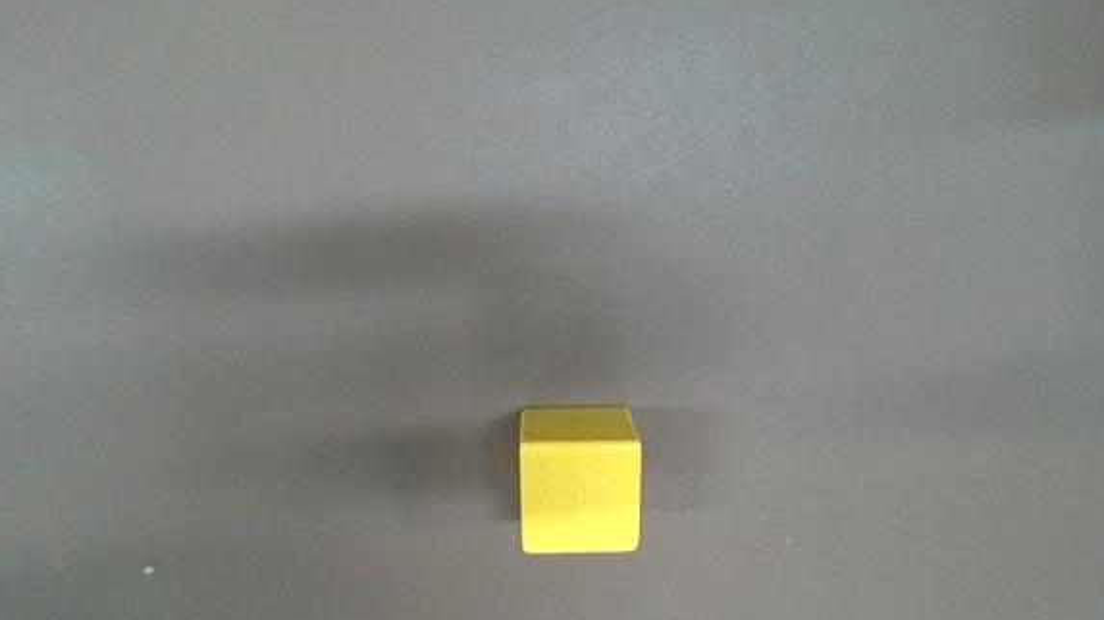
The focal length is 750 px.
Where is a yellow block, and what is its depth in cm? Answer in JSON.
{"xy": [580, 453], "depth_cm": 30.9}
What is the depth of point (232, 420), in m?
0.349
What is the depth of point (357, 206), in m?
0.323
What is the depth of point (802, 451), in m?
0.356
